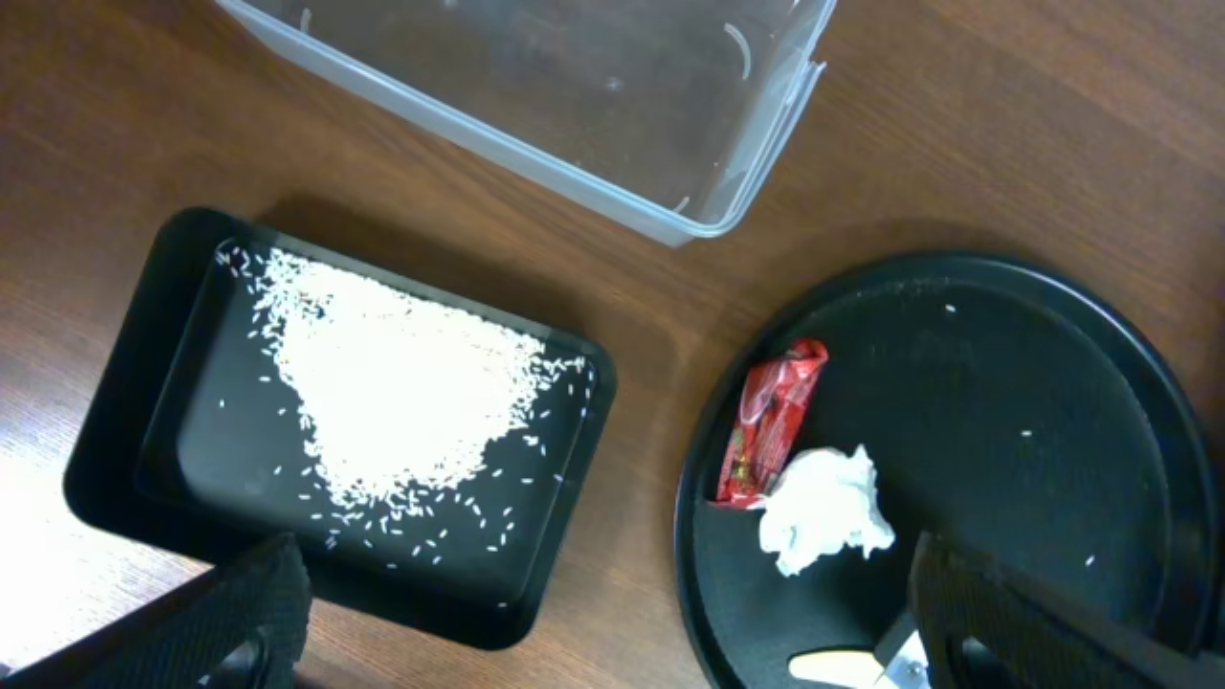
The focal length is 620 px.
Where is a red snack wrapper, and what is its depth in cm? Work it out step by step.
Location: (779, 383)
Endpoints: (731, 508), (798, 341)
Size in the image = sqrt((798 - 731)^2 + (508 - 341)^2) = 180 px
True size: about 10.9 cm
Depth = focal length * true size / size in the image = 620 * 10.9 / 180 = 37.5 cm
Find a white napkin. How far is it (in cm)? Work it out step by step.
Location: (824, 517)
Endpoints: (761, 522), (876, 495)
Size in the image = sqrt((876 - 761)^2 + (522 - 495)^2) = 118 px
True size: about 7.4 cm
Depth = focal length * true size / size in the image = 620 * 7.4 / 118 = 38.9 cm
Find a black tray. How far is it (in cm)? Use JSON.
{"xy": [173, 485], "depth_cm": 37.2}
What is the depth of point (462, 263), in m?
0.393
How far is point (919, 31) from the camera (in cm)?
42.3
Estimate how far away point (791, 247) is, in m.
0.411
